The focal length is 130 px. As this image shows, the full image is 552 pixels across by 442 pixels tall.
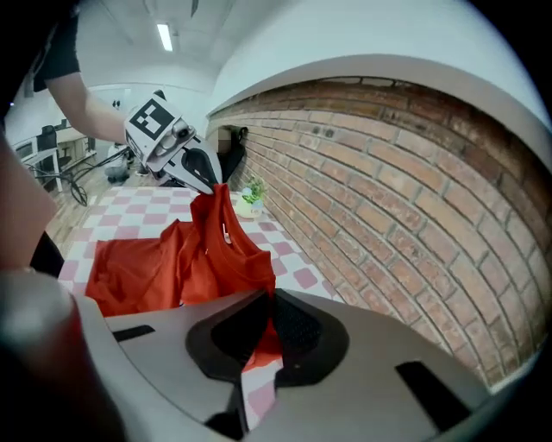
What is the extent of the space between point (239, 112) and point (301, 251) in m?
1.451

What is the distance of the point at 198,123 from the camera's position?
2814mm

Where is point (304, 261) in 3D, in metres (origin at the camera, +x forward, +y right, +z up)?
(0.478, 0.124, -0.135)

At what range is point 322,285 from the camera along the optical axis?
40.7 cm

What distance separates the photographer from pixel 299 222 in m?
0.535

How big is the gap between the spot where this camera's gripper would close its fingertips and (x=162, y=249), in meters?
0.331

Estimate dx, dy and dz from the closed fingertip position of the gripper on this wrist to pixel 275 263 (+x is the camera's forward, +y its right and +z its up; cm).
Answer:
(31.2, 1.8, -7.3)

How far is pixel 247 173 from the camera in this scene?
90.9 cm

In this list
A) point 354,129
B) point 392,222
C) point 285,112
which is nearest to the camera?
point 392,222

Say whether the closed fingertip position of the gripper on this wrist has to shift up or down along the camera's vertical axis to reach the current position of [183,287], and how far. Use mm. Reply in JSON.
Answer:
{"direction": "down", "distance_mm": 83}

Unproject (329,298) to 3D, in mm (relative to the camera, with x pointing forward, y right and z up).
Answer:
(370, 183, -234)

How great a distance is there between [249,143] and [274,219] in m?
0.656

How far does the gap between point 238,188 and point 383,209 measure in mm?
986

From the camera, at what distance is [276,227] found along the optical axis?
598 mm

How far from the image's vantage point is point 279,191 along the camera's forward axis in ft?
2.071

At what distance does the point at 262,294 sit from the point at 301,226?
17.77 inches

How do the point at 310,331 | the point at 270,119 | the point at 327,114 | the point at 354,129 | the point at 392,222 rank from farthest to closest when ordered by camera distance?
the point at 270,119, the point at 327,114, the point at 354,129, the point at 392,222, the point at 310,331

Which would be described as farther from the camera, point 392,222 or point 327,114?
point 327,114

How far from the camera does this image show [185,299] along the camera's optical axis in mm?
218

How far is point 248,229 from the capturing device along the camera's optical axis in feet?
1.693

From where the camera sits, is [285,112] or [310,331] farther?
[285,112]

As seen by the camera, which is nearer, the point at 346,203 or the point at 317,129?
the point at 346,203

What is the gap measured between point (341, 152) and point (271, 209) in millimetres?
424

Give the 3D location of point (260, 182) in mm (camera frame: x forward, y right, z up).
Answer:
(543, -53, 184)

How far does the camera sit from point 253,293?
0.321ft

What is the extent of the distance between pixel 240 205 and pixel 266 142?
45.4 centimetres

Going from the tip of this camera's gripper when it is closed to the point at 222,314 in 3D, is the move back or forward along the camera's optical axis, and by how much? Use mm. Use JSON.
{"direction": "back", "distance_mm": 42}
